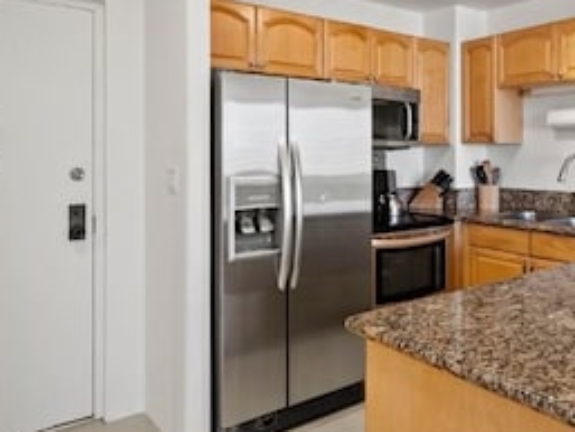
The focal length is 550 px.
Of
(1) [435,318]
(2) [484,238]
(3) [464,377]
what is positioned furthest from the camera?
(2) [484,238]

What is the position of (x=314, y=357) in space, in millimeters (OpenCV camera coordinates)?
(162, 675, 2818)

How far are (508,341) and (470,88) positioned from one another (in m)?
2.95

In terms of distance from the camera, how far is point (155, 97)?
2699mm

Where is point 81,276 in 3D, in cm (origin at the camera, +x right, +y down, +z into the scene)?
(-95, 26, 285)

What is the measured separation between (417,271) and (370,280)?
1.34ft

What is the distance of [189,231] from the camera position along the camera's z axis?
2409mm

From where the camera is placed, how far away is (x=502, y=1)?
3.54 meters

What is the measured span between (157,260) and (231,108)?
838 millimetres

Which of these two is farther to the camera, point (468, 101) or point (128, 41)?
point (468, 101)

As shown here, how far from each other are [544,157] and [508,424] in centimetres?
299

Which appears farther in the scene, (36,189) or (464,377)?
(36,189)

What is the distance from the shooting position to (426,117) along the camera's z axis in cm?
362

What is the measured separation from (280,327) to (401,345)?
5.42ft

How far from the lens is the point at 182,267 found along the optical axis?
2472 mm

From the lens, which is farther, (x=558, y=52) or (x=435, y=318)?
(x=558, y=52)

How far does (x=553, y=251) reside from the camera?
9.22ft

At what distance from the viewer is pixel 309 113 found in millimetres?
2651

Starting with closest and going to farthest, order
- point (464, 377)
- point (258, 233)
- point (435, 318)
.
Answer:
point (464, 377)
point (435, 318)
point (258, 233)

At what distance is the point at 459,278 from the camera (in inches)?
136

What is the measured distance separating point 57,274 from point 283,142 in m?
1.23

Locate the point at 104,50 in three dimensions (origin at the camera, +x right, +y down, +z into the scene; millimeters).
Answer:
(-865, -823, 2741)

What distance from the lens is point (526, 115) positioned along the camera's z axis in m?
3.59
